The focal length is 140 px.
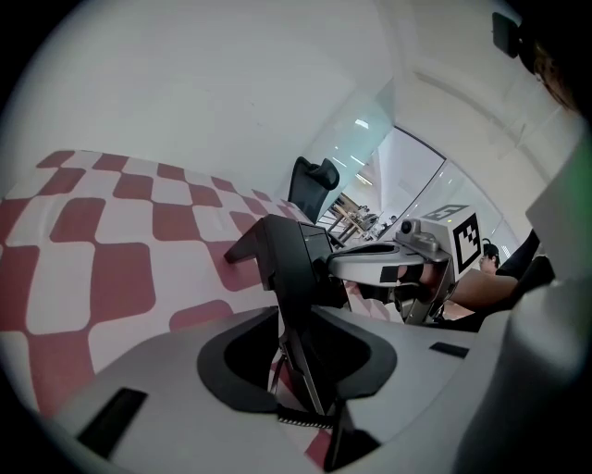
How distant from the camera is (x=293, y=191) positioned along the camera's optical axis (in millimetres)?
897

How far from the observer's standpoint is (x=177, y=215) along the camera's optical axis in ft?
0.58

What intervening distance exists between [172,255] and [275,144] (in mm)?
1077

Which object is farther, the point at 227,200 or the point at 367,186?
the point at 367,186

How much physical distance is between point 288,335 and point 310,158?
1.42 meters

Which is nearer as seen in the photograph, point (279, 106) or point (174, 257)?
point (174, 257)

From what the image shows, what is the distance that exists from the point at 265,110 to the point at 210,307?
105.5 centimetres

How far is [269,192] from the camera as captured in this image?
126.4 cm

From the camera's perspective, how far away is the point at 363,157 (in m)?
1.71

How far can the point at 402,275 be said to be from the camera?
0.12 meters

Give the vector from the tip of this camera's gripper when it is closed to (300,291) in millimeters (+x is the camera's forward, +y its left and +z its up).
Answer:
(15, 5, 2)

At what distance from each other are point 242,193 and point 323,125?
1123mm

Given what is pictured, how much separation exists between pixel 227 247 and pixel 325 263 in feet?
0.47

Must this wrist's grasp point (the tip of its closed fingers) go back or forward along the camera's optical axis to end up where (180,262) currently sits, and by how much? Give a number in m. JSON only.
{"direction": "forward", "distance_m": 0.024}

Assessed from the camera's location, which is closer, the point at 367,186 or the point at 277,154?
the point at 277,154

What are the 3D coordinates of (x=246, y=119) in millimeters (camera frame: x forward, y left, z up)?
(683, 310, 715)

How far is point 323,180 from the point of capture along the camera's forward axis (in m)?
1.02

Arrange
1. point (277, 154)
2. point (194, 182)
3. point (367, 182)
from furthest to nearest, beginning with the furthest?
point (367, 182) → point (277, 154) → point (194, 182)

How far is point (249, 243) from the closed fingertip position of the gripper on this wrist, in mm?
77

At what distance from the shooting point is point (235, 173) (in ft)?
3.03

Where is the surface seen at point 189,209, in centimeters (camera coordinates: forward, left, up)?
(20.0, 18.3, 4.5)

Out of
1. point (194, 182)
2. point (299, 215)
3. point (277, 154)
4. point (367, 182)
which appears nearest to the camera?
point (194, 182)

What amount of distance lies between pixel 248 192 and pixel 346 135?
4.634 ft

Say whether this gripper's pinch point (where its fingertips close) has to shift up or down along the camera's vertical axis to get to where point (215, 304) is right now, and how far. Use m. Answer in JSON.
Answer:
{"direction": "down", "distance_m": 0.019}

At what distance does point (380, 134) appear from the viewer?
1500mm

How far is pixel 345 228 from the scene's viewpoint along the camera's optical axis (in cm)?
303.0

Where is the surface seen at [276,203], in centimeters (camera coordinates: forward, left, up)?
(49.4, 7.6, 12.0)
